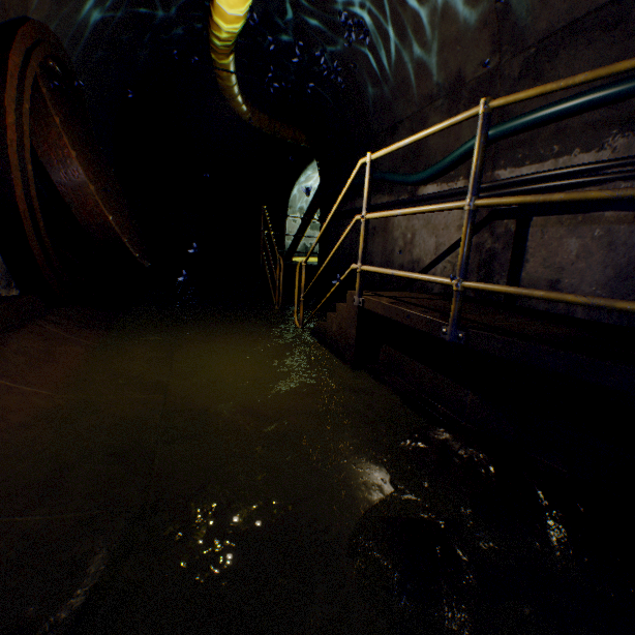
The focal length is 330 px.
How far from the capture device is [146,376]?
3072mm

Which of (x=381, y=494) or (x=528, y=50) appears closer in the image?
(x=381, y=494)

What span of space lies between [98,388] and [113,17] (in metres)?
5.03

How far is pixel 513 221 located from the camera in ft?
10.4

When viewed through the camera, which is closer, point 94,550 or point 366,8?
point 94,550

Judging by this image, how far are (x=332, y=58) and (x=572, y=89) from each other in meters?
3.88

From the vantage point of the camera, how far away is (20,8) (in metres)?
3.15

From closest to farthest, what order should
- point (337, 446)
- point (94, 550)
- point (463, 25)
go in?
1. point (94, 550)
2. point (337, 446)
3. point (463, 25)

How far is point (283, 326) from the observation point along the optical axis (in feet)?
18.5

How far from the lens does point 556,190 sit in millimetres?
2768

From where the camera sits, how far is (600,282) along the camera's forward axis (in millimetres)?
2495

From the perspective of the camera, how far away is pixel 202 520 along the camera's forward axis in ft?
5.58

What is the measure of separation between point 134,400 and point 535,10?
457cm

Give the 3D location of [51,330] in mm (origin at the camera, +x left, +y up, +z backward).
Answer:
(2717, -132, -3407)

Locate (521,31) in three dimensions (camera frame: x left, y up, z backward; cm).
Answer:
(-179, 251, -288)

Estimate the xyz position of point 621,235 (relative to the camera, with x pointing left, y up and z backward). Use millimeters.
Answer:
(-2207, 597, -2380)

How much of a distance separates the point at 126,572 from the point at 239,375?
86.8 inches

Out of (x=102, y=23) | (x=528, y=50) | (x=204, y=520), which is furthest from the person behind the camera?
(x=102, y=23)

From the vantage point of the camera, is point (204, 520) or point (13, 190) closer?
point (204, 520)

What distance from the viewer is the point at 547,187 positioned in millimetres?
2751

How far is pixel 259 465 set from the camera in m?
2.15

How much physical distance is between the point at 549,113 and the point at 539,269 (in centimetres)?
126

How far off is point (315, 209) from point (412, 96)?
8.59 meters
